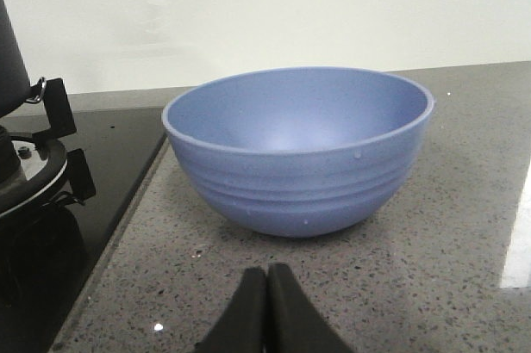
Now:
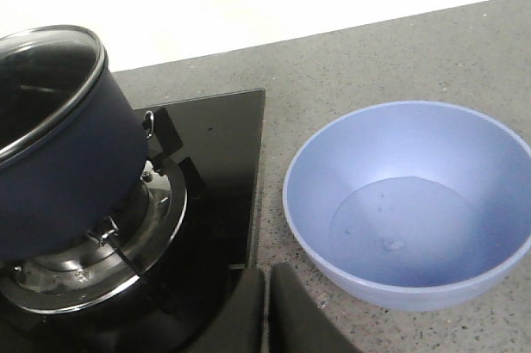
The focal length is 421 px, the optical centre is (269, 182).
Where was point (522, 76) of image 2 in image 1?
hidden
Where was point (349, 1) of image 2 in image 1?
[270, 57]
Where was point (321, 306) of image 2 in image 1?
[196, 256]
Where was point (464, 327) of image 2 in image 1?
[357, 267]
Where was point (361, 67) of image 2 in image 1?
hidden
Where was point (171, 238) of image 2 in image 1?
[34, 196]
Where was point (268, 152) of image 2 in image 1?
[170, 147]
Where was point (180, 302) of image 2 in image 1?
[16, 252]
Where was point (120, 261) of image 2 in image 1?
out of view
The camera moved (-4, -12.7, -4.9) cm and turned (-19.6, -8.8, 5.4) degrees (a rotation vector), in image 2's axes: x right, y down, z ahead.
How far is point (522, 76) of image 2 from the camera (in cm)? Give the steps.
Same point in image 1: hidden, so can't triangulate
Estimated depth ≈ 40.1 cm
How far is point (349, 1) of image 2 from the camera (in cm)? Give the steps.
Same point in image 1: (270, 57)
Lens distortion: small
Without the rotation = (270, 57) rotated by (19.6, 8.8, -5.4) degrees = (320, -131)
Disparity in y = -131 - 1 = -132 px
Pixels from centre = -131 - 182 = -313 px
Depth = (focal length × move down - pixels from centre × move ahead) / disparity = (421 × (-12.7) - (-313) × (-4.9)) / (-132) = (-5346.7 - 1533.7) / (-132) = -6880.4 / (-132) = 52.1 cm
